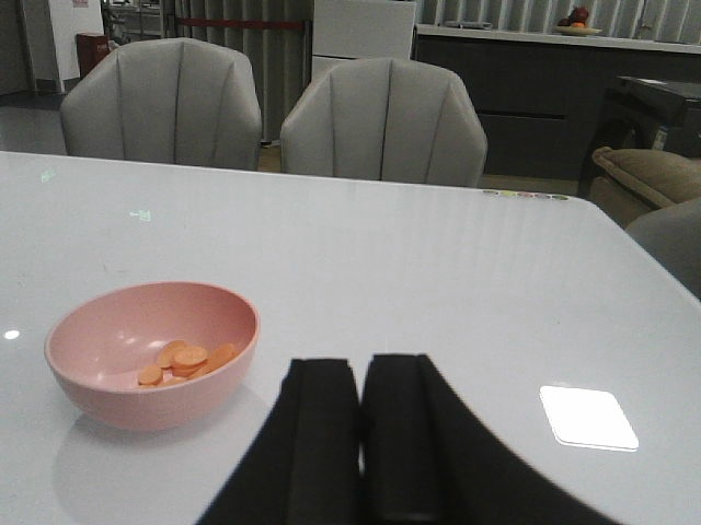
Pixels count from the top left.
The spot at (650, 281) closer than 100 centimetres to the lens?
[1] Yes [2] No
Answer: [1]
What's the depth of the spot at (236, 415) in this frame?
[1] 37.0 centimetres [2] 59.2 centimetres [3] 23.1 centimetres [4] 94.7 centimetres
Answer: [1]
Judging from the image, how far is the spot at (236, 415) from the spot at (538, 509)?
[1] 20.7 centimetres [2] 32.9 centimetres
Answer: [2]
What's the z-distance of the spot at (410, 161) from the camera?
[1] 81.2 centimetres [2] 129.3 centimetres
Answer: [2]
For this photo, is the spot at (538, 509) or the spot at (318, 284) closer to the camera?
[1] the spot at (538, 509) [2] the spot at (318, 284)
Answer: [1]
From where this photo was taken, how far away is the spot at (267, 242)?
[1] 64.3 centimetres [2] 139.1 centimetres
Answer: [1]
